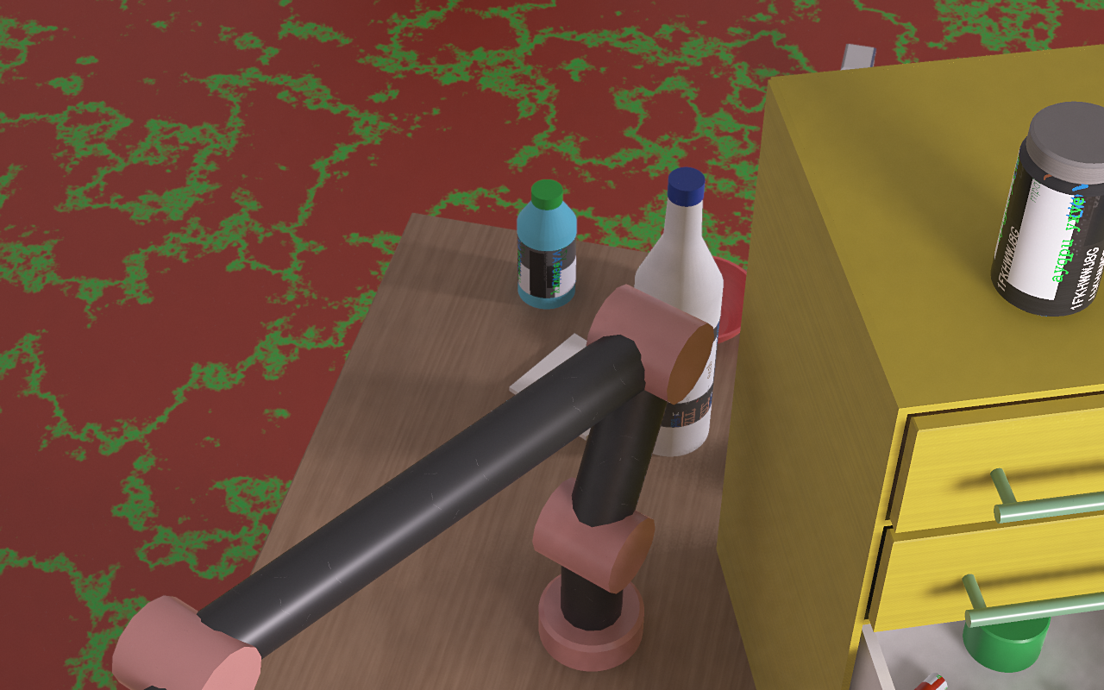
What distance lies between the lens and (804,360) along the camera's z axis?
124.7 centimetres

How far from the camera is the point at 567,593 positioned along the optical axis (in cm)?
150.3

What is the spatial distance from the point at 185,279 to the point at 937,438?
2.13 meters

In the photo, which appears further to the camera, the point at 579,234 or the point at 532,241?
the point at 579,234

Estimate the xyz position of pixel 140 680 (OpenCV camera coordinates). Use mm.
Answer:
(-271, 221, 1221)

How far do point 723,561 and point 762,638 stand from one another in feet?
0.43

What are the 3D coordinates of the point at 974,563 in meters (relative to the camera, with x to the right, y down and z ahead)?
(0.261, 0.135, 1.149)

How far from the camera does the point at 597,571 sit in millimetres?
1439

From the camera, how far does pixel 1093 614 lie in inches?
51.93

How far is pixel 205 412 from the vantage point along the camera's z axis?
2.82 metres

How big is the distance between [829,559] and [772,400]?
15.3 centimetres

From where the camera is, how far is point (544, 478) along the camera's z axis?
1.68 metres

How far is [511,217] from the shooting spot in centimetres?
313.0

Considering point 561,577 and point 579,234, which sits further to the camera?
point 579,234

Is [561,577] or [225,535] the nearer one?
[561,577]

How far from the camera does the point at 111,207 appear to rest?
3143 millimetres

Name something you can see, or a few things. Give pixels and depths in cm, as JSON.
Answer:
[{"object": "bottle", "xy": [546, 247], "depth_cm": 177.4}]

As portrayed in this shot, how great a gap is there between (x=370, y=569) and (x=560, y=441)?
16.9cm
